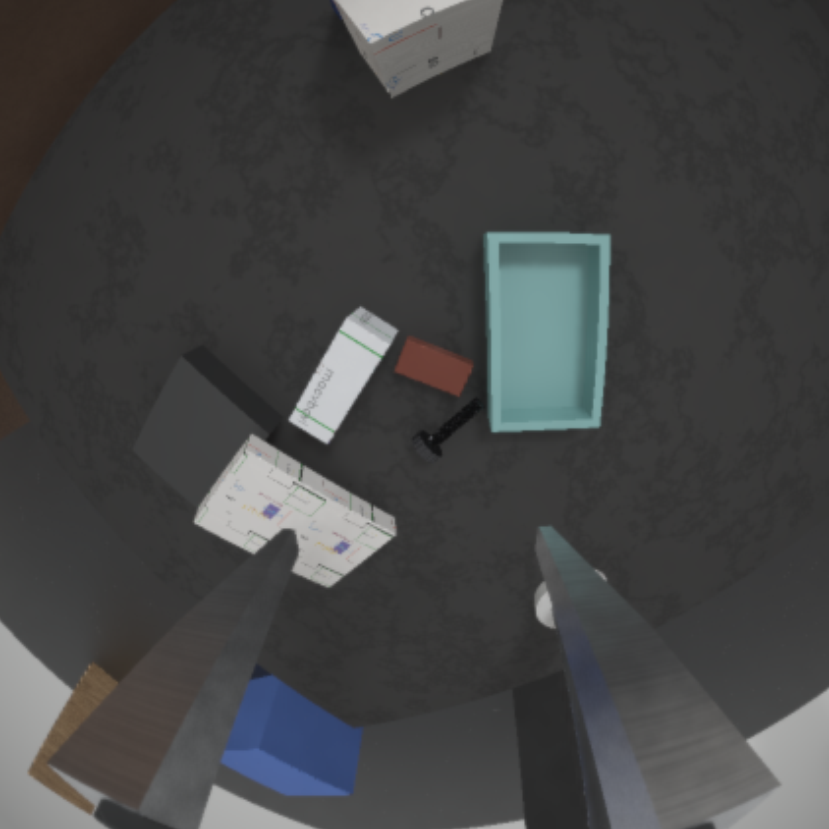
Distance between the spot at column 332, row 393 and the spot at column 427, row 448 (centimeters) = 9.1 centimetres
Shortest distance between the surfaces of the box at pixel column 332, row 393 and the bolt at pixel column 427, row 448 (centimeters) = 5.9 centimetres
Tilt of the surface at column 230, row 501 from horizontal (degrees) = 14°
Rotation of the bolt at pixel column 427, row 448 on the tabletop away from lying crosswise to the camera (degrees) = 45°
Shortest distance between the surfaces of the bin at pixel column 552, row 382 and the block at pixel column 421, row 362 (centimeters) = 1.2 centimetres
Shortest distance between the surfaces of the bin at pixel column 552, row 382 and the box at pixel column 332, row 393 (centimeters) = 7.1 centimetres
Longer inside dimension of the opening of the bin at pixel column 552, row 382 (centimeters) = 13.6 centimetres
